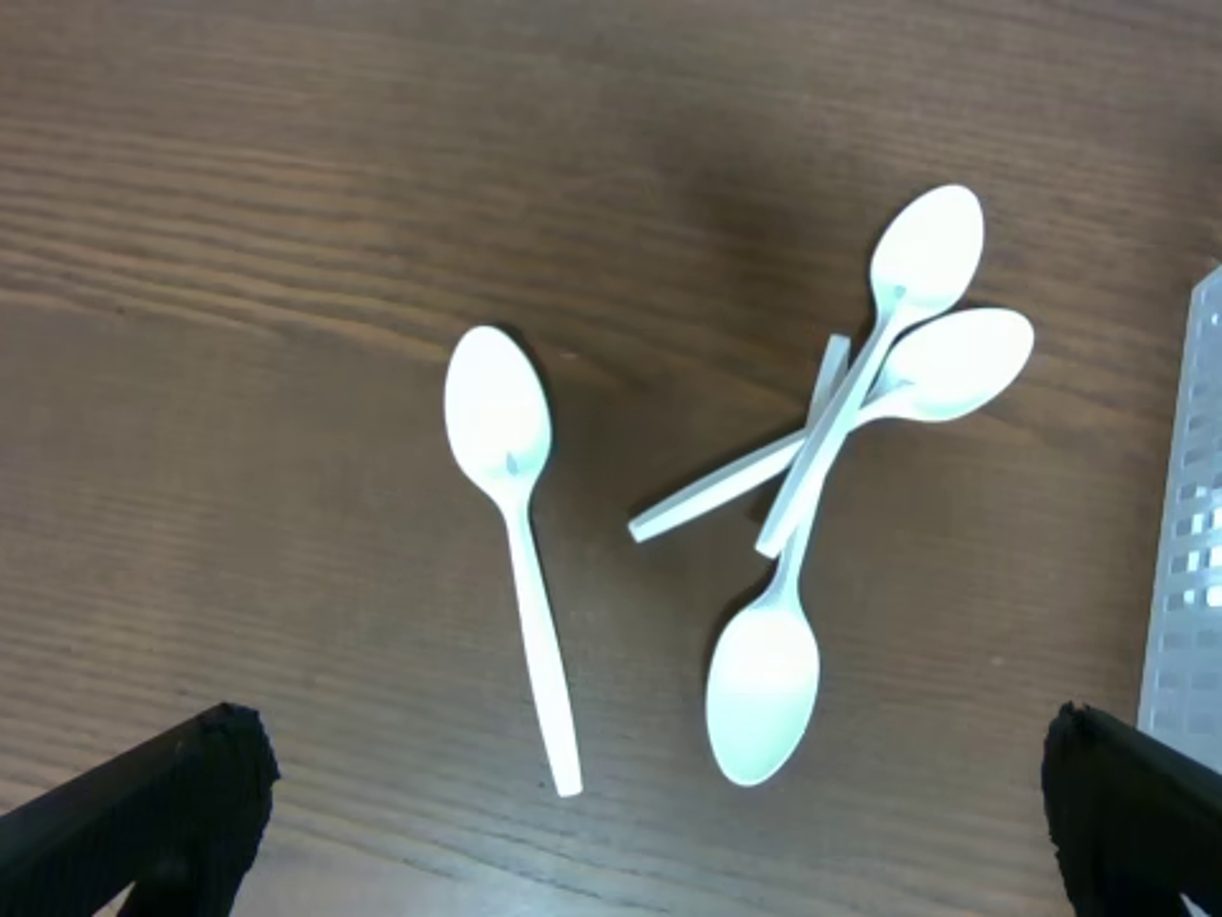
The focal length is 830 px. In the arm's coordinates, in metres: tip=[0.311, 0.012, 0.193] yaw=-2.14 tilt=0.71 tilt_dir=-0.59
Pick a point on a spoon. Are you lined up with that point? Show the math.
Spoon: pixel (497, 416)
Where the gripper would land if lowered straight down: (629, 703)
Error right in the picture ≈ -0.050 m
Error up in the picture ≈ 0.100 m
Picture right, in the arm's axes = (cos(yaw), sin(yaw)) = (cos(-2.14), sin(-2.14)) = (-0.539, -0.842)
Picture up, in the arm's axes = (-sin(yaw), cos(yaw)) = (0.842, -0.539)
Move = error right × picture right + error up × picture up = -0.050 × (-0.539, -0.842) + 0.100 × (0.842, -0.539) = (0.111, -0.012) m
Goal = tip + move = (0.311, 0.012) + (0.111, -0.012) = (0.422, 0.000) m
Distance to move = √(0.111² + (-0.012)²) = 0.112 m
Lined up (within 0.02 m)? 0.112 ≥ 0.02, so no
